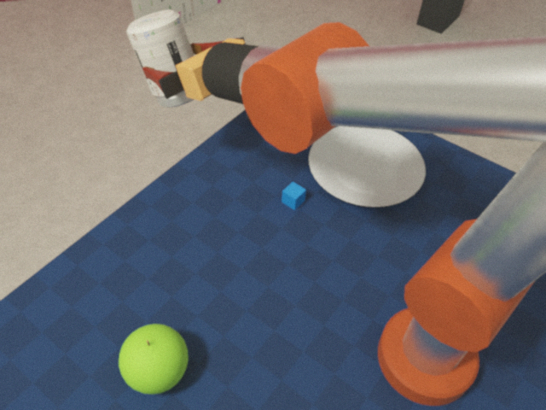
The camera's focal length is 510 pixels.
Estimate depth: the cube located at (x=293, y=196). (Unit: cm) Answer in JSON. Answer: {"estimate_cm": 80.3}
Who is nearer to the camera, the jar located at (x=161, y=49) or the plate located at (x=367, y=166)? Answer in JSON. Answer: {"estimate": "jar"}
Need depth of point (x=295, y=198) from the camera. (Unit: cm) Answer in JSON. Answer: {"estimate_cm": 80.0}
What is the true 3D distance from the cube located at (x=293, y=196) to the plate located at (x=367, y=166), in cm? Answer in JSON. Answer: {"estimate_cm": 16.2}
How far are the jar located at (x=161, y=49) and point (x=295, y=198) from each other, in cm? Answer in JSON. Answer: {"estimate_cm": 30.0}
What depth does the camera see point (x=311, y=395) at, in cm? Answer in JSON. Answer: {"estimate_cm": 62.8}
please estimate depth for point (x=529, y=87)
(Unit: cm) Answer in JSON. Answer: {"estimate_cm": 32.3}
